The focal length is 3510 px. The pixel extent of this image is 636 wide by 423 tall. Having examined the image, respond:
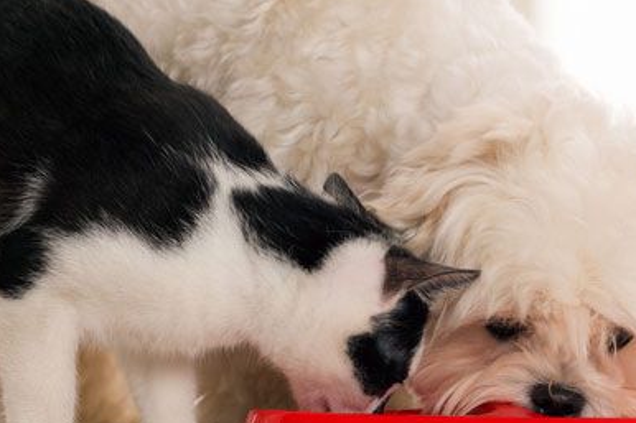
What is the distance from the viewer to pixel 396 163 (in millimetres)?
4903

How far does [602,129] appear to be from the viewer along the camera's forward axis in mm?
4803

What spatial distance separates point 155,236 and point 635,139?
85 centimetres

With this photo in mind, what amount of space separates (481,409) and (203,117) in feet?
1.82

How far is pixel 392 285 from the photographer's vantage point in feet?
14.1

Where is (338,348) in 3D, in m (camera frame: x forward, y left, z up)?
(4.35, -0.03, -0.17)

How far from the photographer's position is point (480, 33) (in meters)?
5.06

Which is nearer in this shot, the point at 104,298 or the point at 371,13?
the point at 104,298

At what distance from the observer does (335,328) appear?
434cm

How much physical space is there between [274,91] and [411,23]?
0.23 m

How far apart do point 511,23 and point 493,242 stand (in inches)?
27.3

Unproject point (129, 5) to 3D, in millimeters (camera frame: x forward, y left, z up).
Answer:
(5526, 298, 325)

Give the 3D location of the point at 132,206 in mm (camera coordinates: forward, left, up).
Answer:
(4264, 226, 6)

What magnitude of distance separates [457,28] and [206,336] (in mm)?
849

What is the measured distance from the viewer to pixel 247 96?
17.0 ft

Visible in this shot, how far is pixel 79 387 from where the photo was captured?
584cm

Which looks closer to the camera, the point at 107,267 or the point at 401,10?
the point at 107,267

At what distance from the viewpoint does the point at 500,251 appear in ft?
14.9

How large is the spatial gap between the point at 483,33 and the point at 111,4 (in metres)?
0.75

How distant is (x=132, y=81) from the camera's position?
4.53 metres
